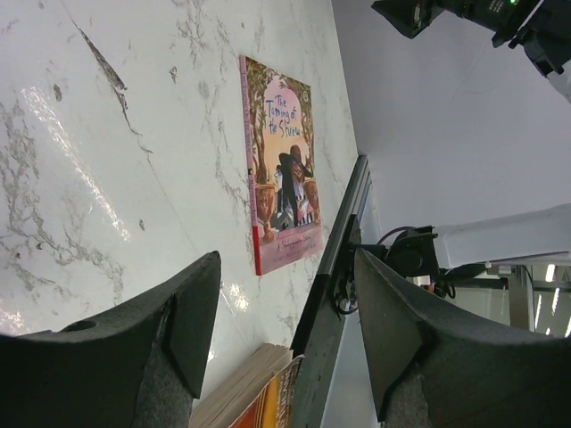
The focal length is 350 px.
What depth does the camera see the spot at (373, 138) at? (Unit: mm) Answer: 768
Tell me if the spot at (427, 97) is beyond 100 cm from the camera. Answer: No
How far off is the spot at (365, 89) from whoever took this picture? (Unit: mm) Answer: 705
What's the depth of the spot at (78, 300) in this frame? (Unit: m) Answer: 0.165
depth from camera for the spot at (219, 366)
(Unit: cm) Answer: 26.8
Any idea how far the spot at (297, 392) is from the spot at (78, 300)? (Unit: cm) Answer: 30.3
